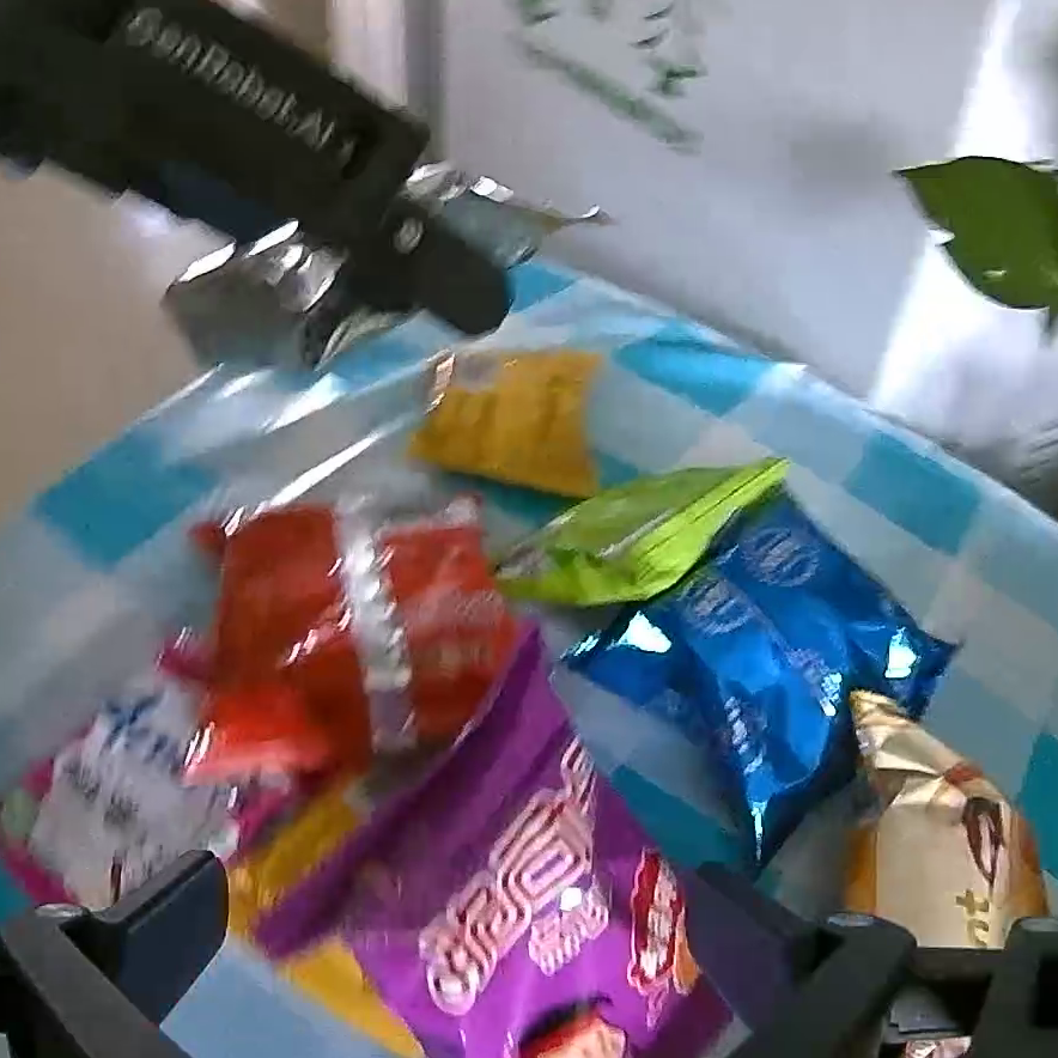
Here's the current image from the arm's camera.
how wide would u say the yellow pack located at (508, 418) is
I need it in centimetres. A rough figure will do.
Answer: 6 centimetres
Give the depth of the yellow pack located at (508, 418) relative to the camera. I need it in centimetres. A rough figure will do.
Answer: 32 centimetres
